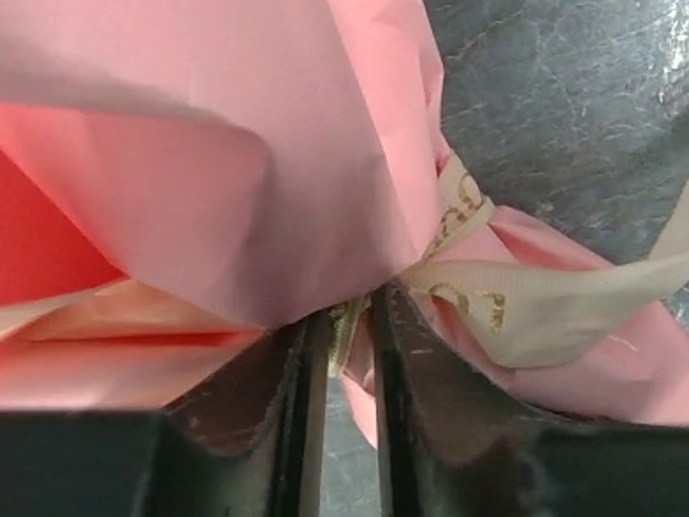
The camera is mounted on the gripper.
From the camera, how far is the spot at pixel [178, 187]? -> about 112 mm
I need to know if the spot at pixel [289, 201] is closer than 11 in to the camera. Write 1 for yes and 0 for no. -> 1
